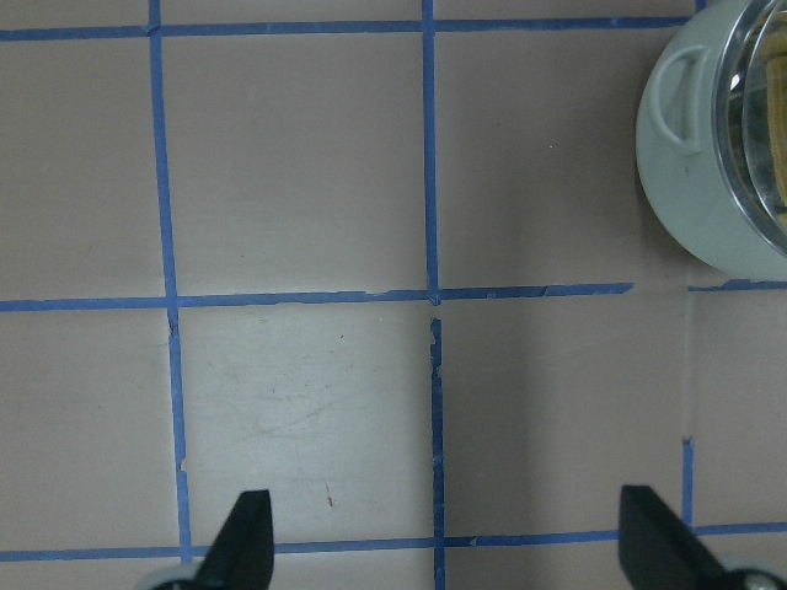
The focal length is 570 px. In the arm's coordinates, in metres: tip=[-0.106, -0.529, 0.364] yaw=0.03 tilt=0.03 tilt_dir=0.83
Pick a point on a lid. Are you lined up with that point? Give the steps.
Lid: at (764, 125)
Going straight down, the gripper lands at: (401, 327)
Gap right in the image ≈ 0.239 m
Gap up in the image ≈ 0.150 m
Image right, in the arm's axes = (cos(yaw), sin(yaw)) = (cos(0.03), sin(0.03)) = (1.000, 0.030)
Image up, in the arm's axes = (-sin(yaw), cos(yaw)) = (-0.030, 1.000)
Move = gap right · image right + gap up · image up = 0.239 · (1.000, 0.030) + 0.150 · (-0.030, 1.000) = (0.234, 0.157) m
New position = tip + move = (-0.106, -0.529) + (0.234, 0.157) = (0.128, -0.372) m
Distance to move = √(0.234² + 0.157²) = 0.282 m
Lined up (within 0.02 m)? 0.282 ≥ 0.02, so no
